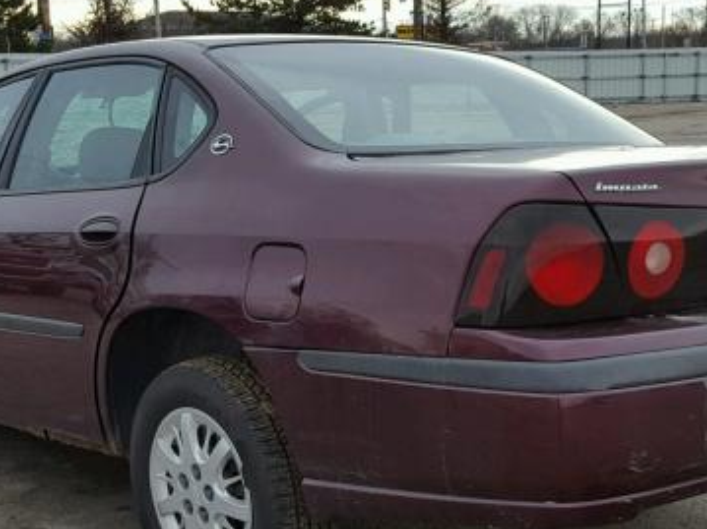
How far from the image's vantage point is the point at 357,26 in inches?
2384

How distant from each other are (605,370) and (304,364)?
28.5 inches

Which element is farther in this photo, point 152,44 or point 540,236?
point 152,44

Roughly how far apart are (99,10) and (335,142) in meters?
62.6

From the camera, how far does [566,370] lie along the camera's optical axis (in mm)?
2419

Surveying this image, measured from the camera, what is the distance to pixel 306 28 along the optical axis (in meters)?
58.7

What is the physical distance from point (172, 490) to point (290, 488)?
0.51 meters

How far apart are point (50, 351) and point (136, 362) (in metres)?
0.32

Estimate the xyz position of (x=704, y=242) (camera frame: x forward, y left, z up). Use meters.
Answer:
(2.71, -0.82, 0.05)

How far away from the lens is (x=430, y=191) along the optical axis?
2628mm

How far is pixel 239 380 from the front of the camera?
2999 millimetres

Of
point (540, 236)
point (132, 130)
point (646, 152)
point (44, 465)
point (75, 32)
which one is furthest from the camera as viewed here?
point (75, 32)

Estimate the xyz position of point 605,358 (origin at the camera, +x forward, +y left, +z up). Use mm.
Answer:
(2455, -537, -201)

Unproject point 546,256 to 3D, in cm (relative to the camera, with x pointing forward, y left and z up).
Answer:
(250, -42, 2)

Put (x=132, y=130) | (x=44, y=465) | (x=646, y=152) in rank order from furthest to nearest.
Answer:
(x=44, y=465) → (x=132, y=130) → (x=646, y=152)

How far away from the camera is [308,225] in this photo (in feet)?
9.15

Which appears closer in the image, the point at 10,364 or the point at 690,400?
the point at 690,400

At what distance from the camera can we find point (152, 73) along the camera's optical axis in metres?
3.54

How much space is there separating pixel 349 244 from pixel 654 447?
2.70ft

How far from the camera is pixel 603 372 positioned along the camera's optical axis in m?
2.44

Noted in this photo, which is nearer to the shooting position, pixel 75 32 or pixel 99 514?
pixel 99 514

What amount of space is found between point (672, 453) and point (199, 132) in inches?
61.1

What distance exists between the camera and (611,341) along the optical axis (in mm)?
2491
